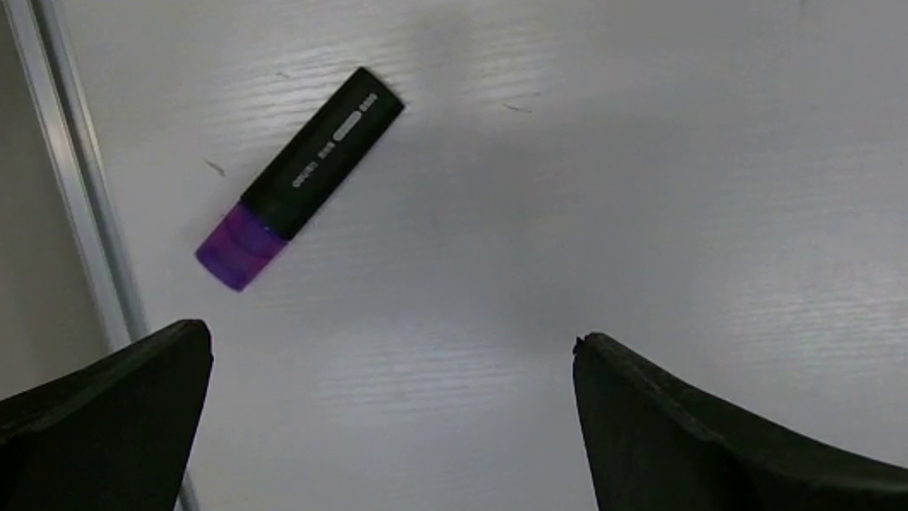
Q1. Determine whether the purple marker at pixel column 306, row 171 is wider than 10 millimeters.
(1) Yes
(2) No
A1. 1

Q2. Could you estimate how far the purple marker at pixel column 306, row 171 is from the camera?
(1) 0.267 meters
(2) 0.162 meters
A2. 1

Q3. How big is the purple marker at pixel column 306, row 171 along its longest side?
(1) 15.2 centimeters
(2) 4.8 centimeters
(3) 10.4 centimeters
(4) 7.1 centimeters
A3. 3

